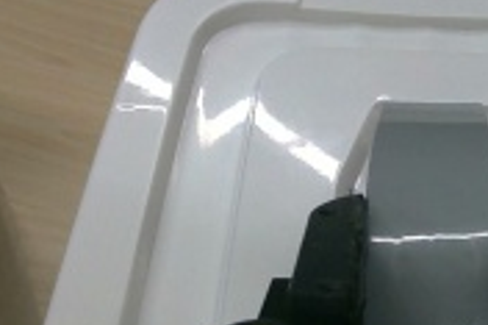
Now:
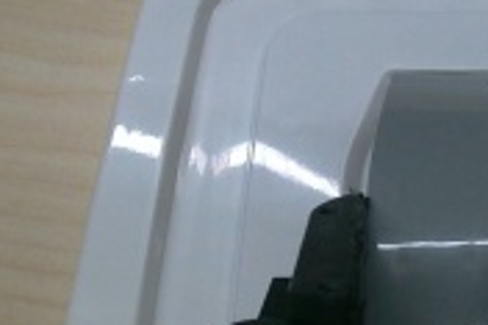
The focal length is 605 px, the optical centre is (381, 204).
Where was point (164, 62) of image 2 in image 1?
hidden
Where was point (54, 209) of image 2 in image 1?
out of view
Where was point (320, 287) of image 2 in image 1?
on the gripper
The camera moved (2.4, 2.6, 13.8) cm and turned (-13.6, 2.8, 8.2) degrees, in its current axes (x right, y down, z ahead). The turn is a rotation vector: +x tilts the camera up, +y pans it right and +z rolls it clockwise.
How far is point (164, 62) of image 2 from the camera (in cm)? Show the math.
Same point in image 1: hidden, so can't triangulate
Estimated depth: about 16.1 cm
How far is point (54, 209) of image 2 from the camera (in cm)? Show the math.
Same point in image 1: out of view, so can't triangulate
Estimated depth: about 15.4 cm
